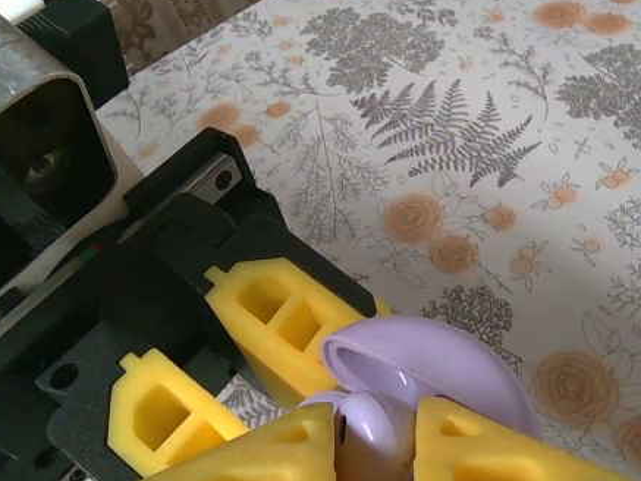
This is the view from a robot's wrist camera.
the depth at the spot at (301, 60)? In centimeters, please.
52.4
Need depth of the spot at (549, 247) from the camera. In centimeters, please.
33.5
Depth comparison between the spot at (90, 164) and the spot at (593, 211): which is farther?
spot at (593, 211)
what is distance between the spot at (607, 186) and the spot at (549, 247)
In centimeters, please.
5.9
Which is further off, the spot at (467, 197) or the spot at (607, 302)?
spot at (467, 197)
